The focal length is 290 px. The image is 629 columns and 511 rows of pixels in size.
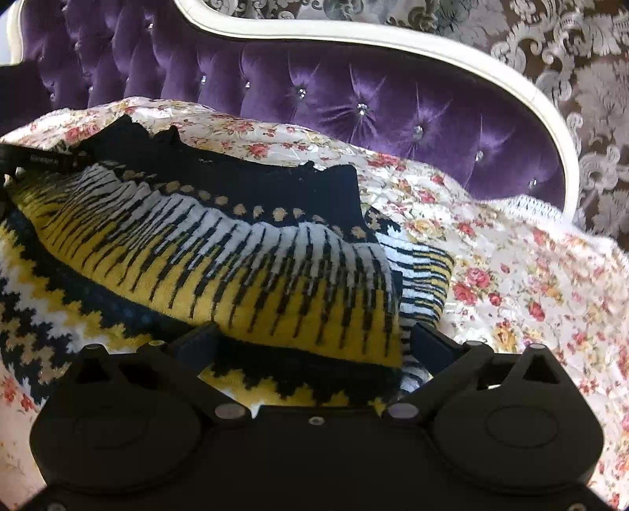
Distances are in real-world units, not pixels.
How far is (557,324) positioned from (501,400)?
222mm

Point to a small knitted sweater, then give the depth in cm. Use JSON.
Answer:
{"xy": [244, 251], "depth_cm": 15.5}

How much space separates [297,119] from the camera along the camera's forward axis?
38.7 cm

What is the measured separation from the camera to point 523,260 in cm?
25.2

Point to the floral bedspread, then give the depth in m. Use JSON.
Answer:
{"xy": [530, 283], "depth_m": 0.225}

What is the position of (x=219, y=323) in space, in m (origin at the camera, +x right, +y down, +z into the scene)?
(-0.045, 0.030, 0.127)

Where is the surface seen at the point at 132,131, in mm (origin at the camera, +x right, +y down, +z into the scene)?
(-185, -126, 230)

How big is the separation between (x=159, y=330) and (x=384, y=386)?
105 millimetres

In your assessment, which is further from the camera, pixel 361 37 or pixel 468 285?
pixel 361 37

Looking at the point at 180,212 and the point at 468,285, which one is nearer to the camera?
the point at 180,212

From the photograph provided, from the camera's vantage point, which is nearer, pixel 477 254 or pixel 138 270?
pixel 138 270

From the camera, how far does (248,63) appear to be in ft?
1.216

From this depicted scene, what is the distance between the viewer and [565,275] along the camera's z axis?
25.1cm

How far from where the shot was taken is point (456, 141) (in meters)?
0.339

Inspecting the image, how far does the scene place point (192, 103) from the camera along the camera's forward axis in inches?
15.11

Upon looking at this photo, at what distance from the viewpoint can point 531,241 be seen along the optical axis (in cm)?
28.7

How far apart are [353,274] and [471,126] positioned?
1.012 feet

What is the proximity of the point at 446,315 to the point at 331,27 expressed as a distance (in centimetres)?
40.4

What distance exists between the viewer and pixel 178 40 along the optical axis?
1.196 ft
